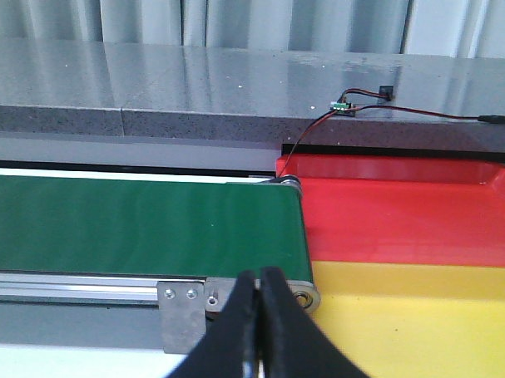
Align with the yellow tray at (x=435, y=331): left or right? right
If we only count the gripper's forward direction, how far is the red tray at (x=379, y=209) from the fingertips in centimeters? 38.5
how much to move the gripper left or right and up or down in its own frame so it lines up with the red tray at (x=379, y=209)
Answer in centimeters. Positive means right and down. 15.2, 13.7
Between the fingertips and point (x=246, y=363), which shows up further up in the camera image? the fingertips
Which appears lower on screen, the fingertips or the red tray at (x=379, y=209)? the fingertips
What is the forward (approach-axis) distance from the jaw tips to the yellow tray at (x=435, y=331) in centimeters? 17.9
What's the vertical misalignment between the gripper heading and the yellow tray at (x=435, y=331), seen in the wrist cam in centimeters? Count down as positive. 15.7
